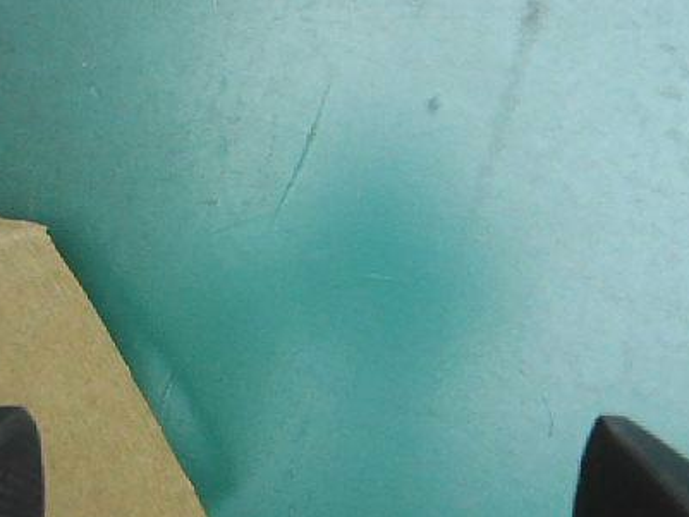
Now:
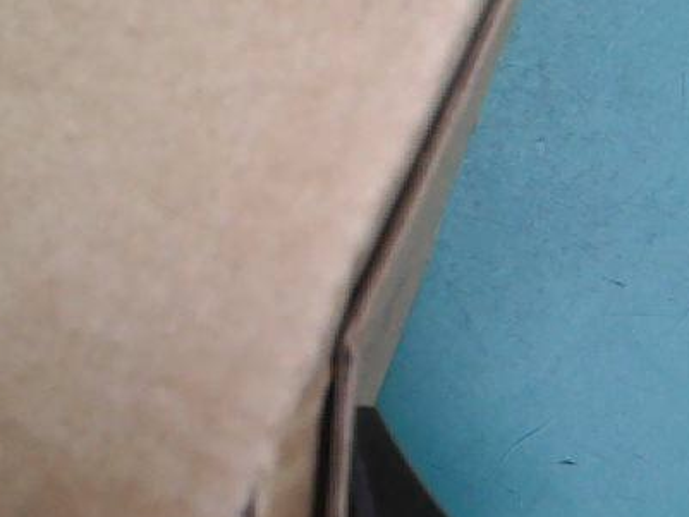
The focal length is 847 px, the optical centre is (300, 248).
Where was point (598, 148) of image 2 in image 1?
[149, 75]
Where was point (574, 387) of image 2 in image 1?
[202, 313]
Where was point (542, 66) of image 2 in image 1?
[67, 7]
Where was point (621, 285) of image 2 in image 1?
[212, 204]
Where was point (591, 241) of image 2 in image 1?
[173, 171]
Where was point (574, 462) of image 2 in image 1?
[224, 380]
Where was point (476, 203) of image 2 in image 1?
[57, 171]
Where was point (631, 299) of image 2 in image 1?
[225, 214]
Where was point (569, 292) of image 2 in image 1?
[169, 227]
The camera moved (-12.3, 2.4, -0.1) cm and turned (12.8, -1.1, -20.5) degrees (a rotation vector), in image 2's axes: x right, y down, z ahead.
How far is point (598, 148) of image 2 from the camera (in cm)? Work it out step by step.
Match in image 1: (149, 75)
Lens distortion: small
Without the rotation = (149, 75) rotated by (-12.8, 1.1, 20.5) degrees = (204, 225)
Parallax in x = 204 - 598 = -394 px
Pixels from centre = 204 - 300 = -96 px
Depth = (focal length * move right - pixels from centre * move ahead) / parallax = (847 * (-12.3) - (-96) * (-0.1)) / (-394) = (-10418.1 - 9.6) / (-394) = -10427.7 / (-394) = 26.5 cm
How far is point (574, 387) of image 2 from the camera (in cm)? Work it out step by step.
Match in image 1: (202, 313)
Lens distortion: small
Without the rotation = (202, 313) rotated by (-12.8, 1.1, 20.5) degrees = (163, 468)
Parallax in x = 163 - 574 = -411 px
Pixels from centre = 163 - 300 = -137 px
Depth = (focal length * move right - pixels from centre * move ahead) / parallax = (847 * (-12.3) - (-137) * (-0.1)) / (-411) = (-10418.1 - 13.7) / (-411) = -10431.8 / (-411) = 25.4 cm
